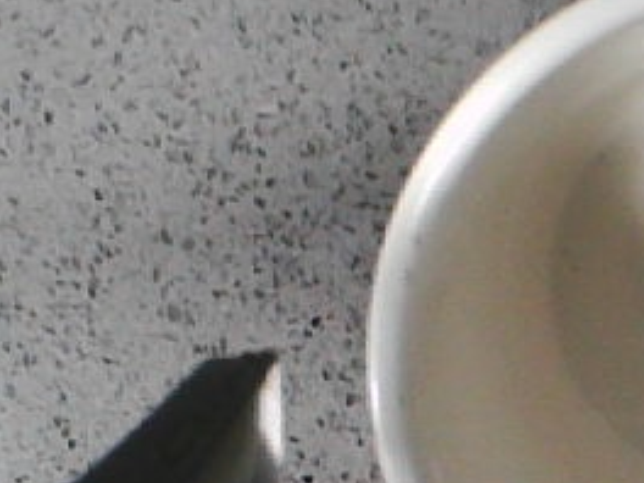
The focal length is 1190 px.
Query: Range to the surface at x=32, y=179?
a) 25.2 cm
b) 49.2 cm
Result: a
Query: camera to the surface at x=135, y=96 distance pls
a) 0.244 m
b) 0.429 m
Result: a
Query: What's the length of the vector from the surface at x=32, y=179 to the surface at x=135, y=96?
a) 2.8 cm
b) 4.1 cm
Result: a
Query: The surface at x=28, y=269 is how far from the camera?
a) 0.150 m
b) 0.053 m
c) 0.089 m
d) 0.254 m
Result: d
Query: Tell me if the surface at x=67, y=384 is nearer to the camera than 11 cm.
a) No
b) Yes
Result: a
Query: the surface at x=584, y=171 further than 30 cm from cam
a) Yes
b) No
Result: b
